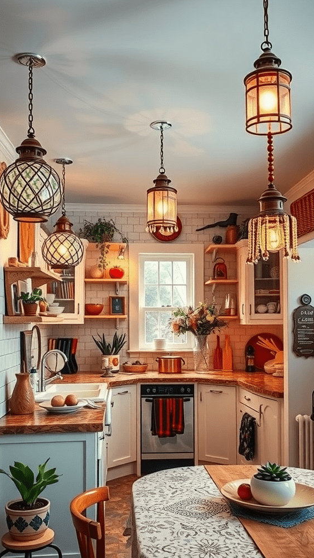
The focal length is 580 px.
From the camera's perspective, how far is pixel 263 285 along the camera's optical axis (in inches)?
234

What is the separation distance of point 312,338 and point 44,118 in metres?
2.60

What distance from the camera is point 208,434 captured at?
5.67 metres

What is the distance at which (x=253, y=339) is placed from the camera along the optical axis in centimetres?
637

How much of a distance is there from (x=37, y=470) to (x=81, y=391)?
1.37 m

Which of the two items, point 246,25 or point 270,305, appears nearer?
point 246,25

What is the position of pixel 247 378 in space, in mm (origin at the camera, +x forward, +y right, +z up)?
(5596, 880, -961)

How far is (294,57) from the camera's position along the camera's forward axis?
9.58ft

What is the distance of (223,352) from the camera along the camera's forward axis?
6.27 meters

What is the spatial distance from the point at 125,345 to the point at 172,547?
4.58 metres

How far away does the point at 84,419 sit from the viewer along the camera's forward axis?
3.55 metres

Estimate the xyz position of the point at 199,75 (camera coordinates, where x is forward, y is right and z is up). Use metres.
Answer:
(3.08, 0.23, 1.09)

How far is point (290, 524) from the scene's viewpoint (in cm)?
203

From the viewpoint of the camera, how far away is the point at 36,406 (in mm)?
4121

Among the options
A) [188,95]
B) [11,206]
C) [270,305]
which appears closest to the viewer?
[11,206]

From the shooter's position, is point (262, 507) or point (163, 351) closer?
point (262, 507)

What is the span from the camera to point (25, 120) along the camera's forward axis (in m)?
3.73

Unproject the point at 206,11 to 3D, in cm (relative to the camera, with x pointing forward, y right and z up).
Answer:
(247, 21, 115)

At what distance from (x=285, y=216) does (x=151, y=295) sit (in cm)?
460

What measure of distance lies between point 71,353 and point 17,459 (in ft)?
8.73

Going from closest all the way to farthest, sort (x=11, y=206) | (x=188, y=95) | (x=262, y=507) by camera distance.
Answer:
(x=262, y=507) < (x=11, y=206) < (x=188, y=95)

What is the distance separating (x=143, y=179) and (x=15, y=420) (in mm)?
2611

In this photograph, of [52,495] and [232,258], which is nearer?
[52,495]
